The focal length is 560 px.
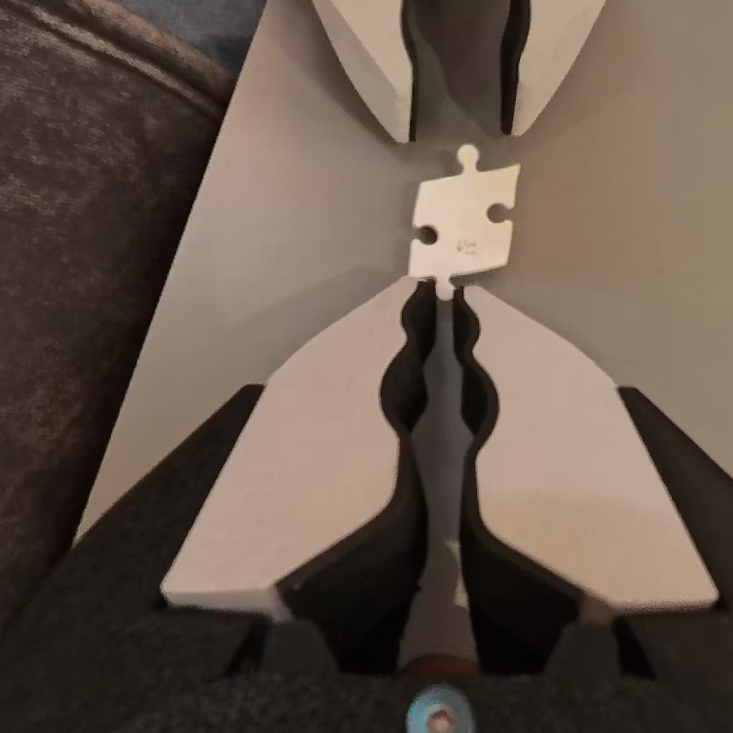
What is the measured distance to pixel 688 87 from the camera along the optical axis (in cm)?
15.9

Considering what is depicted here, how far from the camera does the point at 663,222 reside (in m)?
0.155

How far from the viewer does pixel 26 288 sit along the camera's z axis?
17.2cm

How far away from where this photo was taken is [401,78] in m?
0.128

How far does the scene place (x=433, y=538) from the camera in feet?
0.482

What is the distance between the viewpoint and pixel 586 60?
6.23 inches

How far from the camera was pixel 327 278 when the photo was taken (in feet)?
0.496

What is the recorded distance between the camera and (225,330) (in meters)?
0.149
